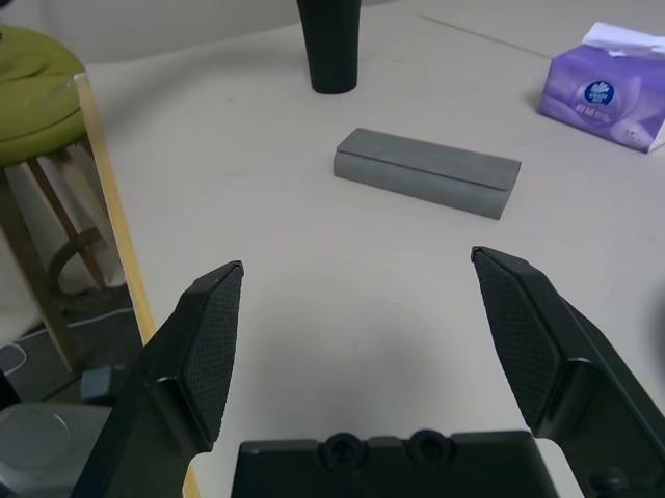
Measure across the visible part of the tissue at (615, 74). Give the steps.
Actual size ≈ 10.5 cm
Endpoints: (598, 135), (628, 30)
Apparent size = √((628 - 598)² + (135 - 30)²) = 109 px
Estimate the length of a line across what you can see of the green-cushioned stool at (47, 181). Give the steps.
Actual size ≈ 85.6 cm
Endpoints: (22, 28), (78, 368)
Apparent size = √((78 - 22)² + (368 - 28)²) = 345 px
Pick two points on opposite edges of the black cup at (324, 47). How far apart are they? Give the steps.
Actual size ≈ 6.3 cm
Endpoints: (307, 47), (357, 47)
Apparent size = 357 - 307 = 50 px
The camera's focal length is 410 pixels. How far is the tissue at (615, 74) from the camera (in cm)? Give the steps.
Distance = focal length · actual size / apparent size = 410 · 10.5 / 109 = 39.5 cm
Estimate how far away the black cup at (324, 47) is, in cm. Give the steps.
Distance = focal length · actual size / apparent size = 410 · 6.3 / 50 = 51.7 cm
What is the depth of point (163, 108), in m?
0.541
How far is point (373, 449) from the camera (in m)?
0.061
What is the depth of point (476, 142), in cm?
42.1
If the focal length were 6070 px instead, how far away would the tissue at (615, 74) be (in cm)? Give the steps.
Distance = focal length · actual size / apparent size = 6070 · 10.5 / 109 = 584.7 cm
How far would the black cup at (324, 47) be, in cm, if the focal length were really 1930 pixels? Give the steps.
Distance = focal length · actual size / apparent size = 1930 · 6.3 / 50 = 243.2 cm
